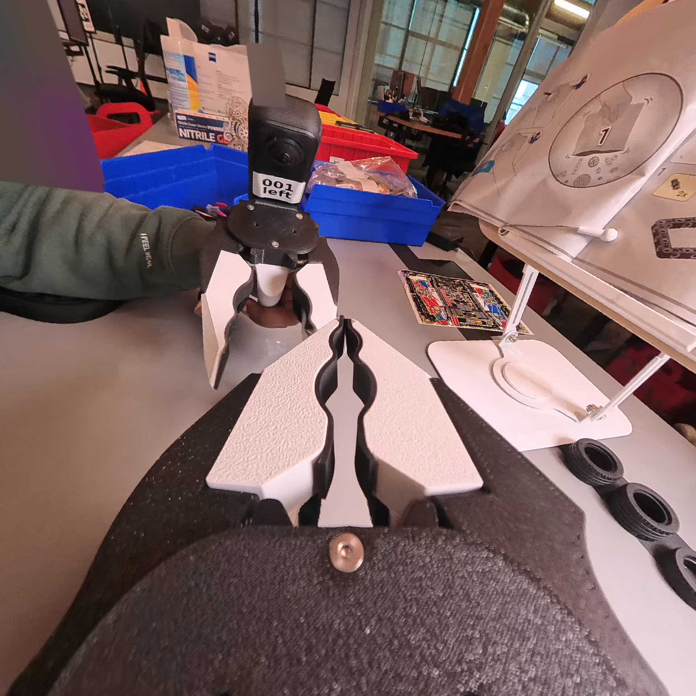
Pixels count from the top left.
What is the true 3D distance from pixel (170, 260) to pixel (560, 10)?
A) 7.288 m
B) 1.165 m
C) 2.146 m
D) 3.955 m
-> A) 7.288 m
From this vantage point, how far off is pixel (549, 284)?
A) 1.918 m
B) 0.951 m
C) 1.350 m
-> A) 1.918 m
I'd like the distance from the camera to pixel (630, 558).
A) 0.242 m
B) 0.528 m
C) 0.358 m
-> A) 0.242 m
